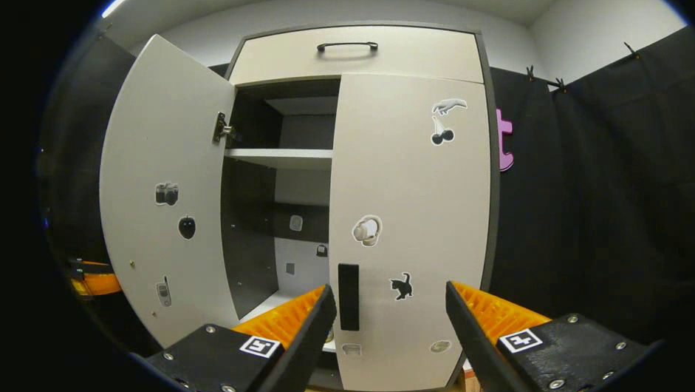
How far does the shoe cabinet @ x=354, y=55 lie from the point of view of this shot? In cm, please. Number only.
37.7
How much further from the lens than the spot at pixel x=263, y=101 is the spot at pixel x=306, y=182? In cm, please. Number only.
14.5
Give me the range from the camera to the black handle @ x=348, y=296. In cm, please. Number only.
32.1
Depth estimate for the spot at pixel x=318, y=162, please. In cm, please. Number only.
48.2
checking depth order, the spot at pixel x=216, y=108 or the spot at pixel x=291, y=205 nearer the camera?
spot at pixel x=216, y=108
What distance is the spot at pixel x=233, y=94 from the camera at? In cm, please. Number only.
40.9
